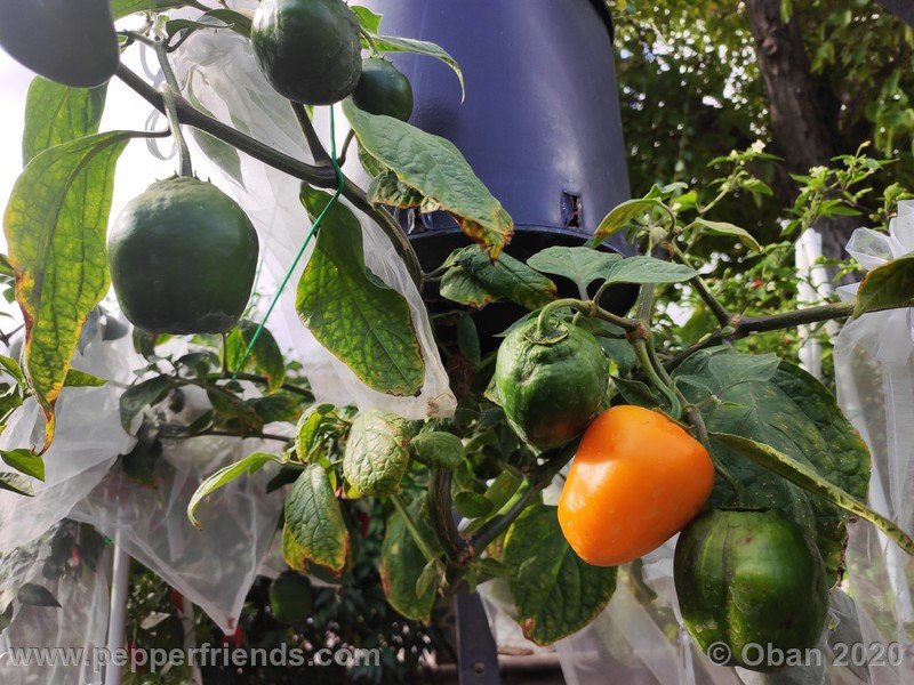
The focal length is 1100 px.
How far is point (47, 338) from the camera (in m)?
0.337
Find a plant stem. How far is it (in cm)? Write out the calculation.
Pixel: (279, 164)
Endpoints: (119, 69), (421, 267)
Span in pixels = sqrt((421 - 119)^2 + (267 - 69)^2) = 361 px
True span ≈ 12.1 cm
Depth = focal length * true span / span in pixels = 1100 * 12.1 / 361 = 36.9 cm
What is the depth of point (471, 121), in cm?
47.2
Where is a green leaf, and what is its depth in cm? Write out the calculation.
Pixel: (783, 429)
Endpoints: (707, 349), (844, 544)
Span in pixels = sqrt((844 - 707)^2 + (544 - 349)^2) = 238 px
True span ≈ 8.5 cm
Depth = focal length * true span / span in pixels = 1100 * 8.5 / 238 = 39.3 cm
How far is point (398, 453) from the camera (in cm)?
42.3
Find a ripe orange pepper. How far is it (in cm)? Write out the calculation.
Pixel: (632, 485)
Endpoints: (577, 554), (680, 427)
Span in pixels = sqrt((680 - 577)^2 + (554 - 427)^2) = 164 px
True span ≈ 5.0 cm
Depth = focal length * true span / span in pixels = 1100 * 5.0 / 164 = 33.5 cm
